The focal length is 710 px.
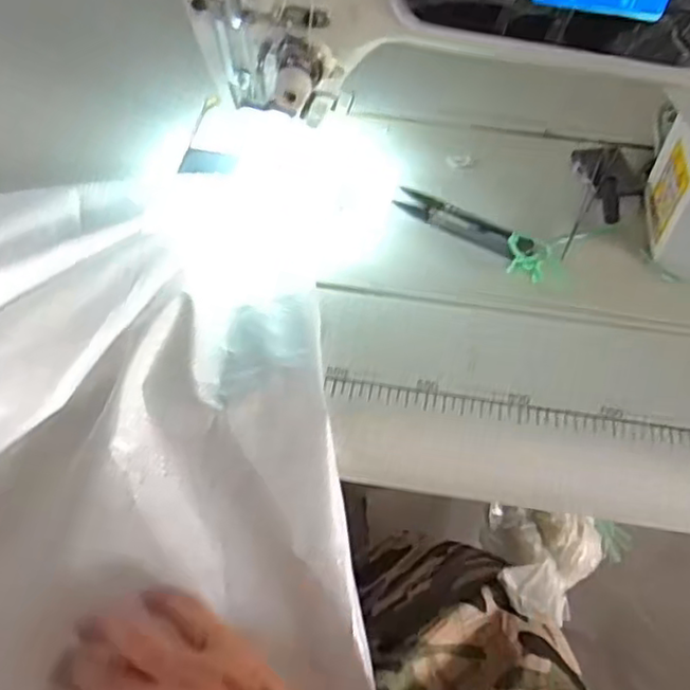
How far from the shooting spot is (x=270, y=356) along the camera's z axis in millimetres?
387

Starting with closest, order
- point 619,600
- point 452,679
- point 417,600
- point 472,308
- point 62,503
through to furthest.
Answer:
point 62,503 → point 472,308 → point 452,679 → point 417,600 → point 619,600

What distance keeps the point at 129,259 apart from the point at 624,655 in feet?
1.943

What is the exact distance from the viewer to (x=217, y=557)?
37.1 cm

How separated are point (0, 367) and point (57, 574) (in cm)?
10.7

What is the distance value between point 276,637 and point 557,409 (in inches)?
7.50

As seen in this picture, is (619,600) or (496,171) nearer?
(496,171)

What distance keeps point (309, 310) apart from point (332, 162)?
139 mm

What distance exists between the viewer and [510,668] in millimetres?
474

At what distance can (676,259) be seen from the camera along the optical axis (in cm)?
42.5

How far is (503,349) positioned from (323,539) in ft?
0.468

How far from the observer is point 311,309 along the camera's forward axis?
40.8 centimetres

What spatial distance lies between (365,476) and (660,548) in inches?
18.00

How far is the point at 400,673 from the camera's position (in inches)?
18.23

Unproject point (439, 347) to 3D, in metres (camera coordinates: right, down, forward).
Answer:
(0.053, 0.001, 0.400)

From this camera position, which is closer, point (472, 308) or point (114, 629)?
point (114, 629)

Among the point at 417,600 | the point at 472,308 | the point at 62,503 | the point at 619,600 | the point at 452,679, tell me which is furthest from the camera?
the point at 619,600

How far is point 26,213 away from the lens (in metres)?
0.410

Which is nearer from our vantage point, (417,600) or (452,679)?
(452,679)

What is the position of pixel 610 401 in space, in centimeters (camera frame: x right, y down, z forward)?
(14.3, 3.1, 38.3)

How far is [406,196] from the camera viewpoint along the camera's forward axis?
1.566ft

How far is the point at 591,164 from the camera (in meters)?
0.487

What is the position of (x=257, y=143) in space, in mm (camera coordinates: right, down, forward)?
(-62, -143, 502)
